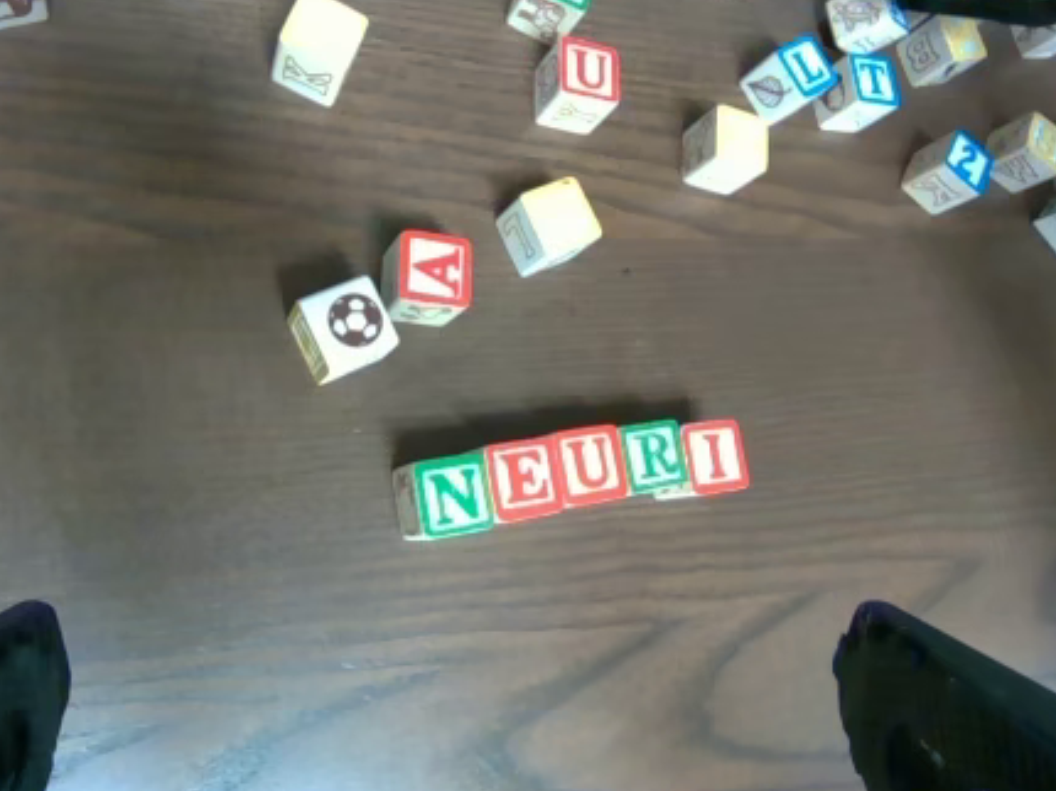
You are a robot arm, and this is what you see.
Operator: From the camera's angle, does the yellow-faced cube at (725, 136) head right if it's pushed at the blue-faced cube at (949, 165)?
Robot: Yes.
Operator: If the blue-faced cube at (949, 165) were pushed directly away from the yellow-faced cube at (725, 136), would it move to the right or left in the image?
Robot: Right.
